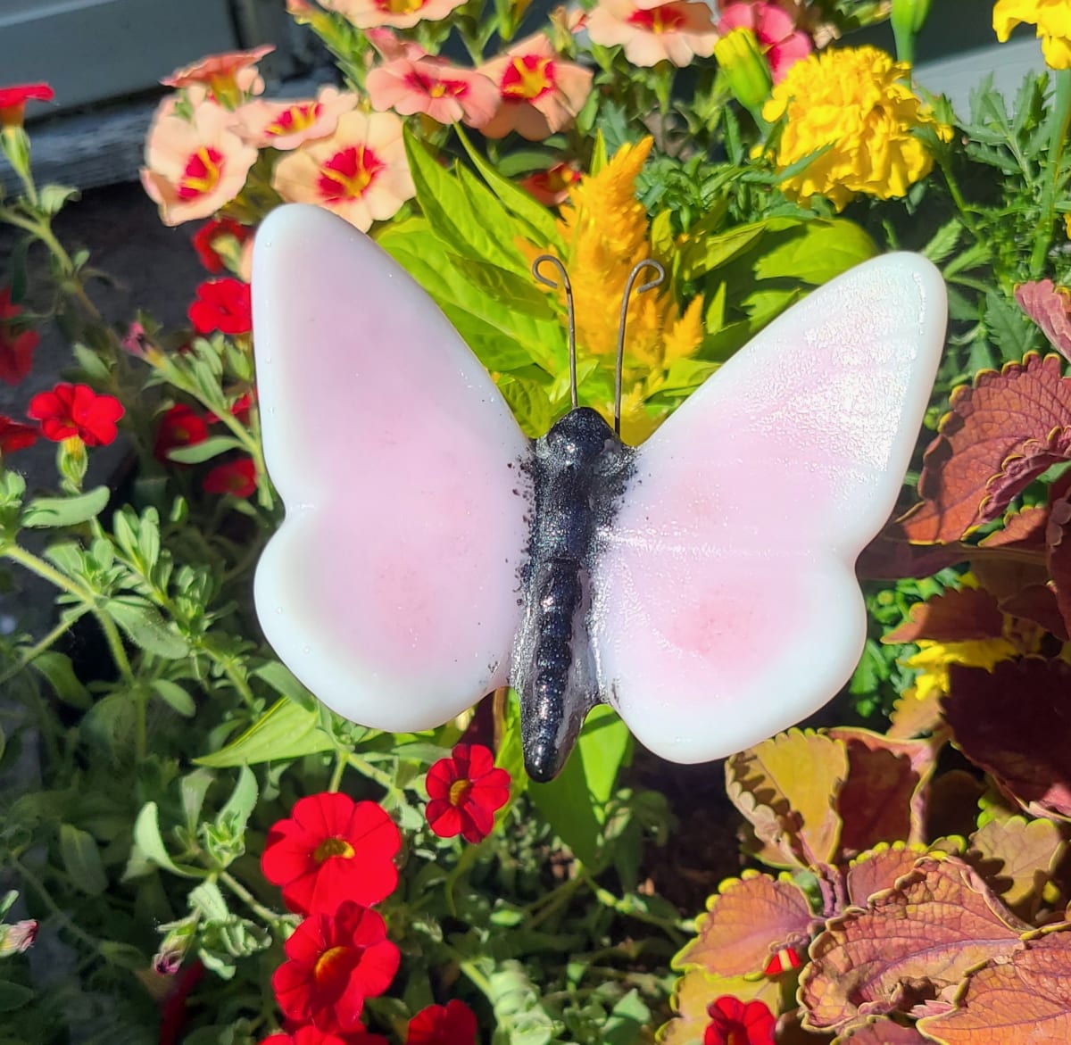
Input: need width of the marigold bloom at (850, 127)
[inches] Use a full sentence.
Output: The span of the marigold bloom at (850, 127) from edge to edge is 1.9in.
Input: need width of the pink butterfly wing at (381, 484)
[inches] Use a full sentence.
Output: The span of the pink butterfly wing at (381, 484) from edge to edge is 1.9in.
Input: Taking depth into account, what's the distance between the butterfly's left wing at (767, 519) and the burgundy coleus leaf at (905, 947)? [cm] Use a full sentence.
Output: Measured point to point, the butterfly's left wing at (767, 519) and the burgundy coleus leaf at (905, 947) are 14.4cm apart.
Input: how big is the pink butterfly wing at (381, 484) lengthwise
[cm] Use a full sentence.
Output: Tip to tip, the pink butterfly wing at (381, 484) measures about 10.4cm.
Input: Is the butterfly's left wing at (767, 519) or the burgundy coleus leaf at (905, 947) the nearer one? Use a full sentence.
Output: Of the butterfly's left wing at (767, 519) and the burgundy coleus leaf at (905, 947), nearest the camera position is the butterfly's left wing.
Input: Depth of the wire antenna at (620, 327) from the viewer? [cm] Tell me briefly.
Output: The wire antenna at (620, 327) is at a depth of 30.2cm.
